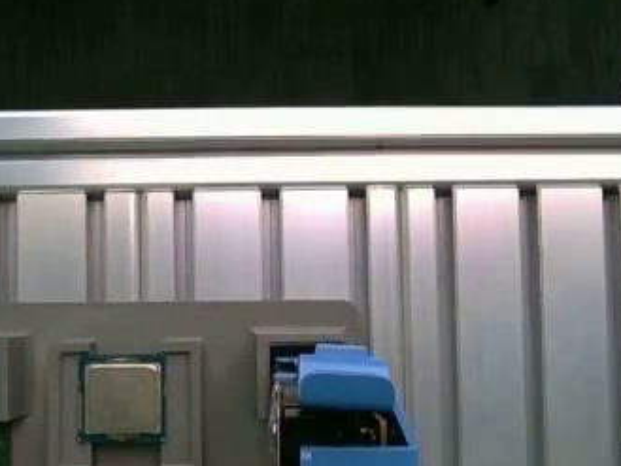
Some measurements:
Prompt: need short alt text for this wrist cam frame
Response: Processor chip and blue part in a grey fixture

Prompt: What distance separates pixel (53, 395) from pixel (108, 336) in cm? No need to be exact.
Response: 3

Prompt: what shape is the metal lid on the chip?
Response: Roughly square, rounded corners

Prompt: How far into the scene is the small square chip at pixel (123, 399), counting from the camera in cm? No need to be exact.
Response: 31

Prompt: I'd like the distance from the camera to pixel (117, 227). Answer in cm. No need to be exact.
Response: 33

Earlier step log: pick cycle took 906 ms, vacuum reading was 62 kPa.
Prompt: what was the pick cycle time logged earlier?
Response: 906 ms

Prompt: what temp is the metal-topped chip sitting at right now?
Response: Can't tell its temperature from a photo.

